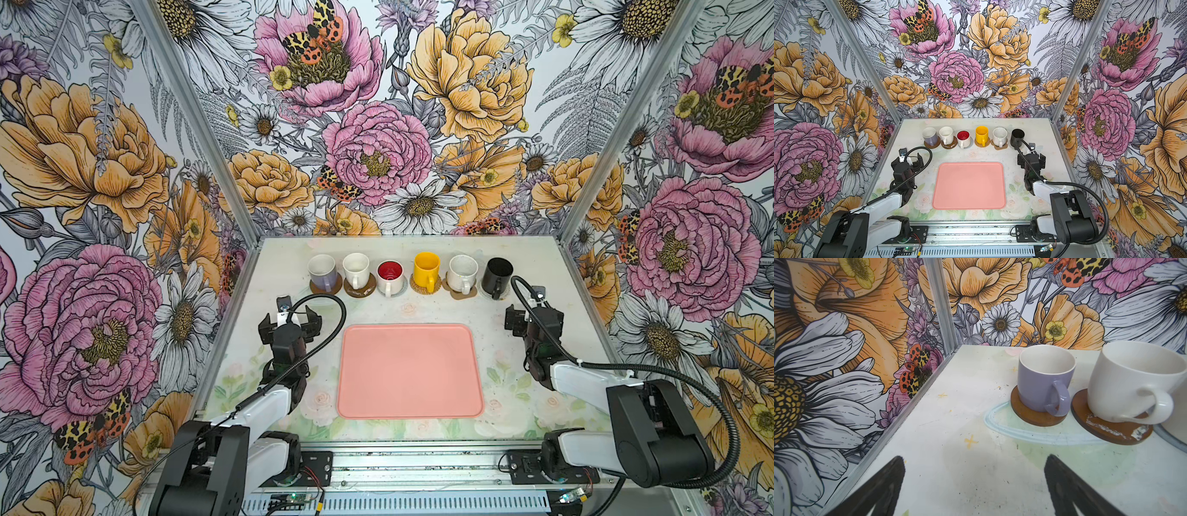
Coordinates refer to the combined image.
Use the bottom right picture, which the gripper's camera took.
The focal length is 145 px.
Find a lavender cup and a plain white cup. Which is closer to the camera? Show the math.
Lavender cup: at (1042, 382), depth ~ 22.1 cm
Plain white cup: at (1131, 382), depth ~ 17.9 cm
Compare the depths: 17.9 < 22.1
Answer: plain white cup
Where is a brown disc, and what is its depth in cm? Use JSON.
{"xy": [1026, 417], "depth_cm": 26.4}
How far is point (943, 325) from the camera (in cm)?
51.5
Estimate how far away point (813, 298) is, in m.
0.21
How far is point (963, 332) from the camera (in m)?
0.55
